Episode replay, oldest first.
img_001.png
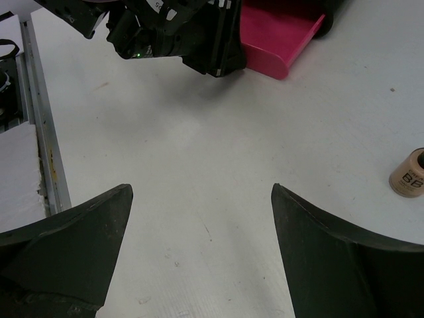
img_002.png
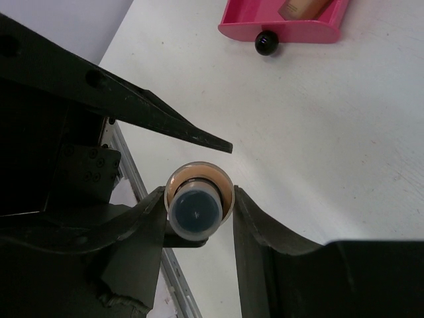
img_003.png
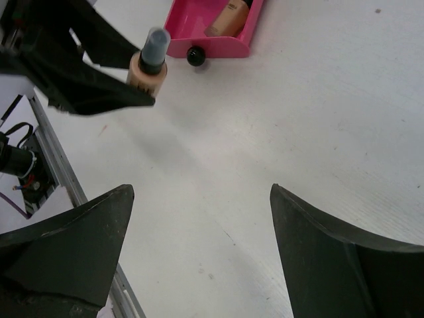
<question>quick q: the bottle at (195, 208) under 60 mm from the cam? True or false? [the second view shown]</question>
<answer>false</answer>
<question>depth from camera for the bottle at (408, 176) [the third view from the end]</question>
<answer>approx. 267 mm</answer>
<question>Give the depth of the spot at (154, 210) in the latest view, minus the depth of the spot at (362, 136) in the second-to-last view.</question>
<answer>126 mm</answer>
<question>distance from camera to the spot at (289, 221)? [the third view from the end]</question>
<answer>approx. 117 mm</answer>
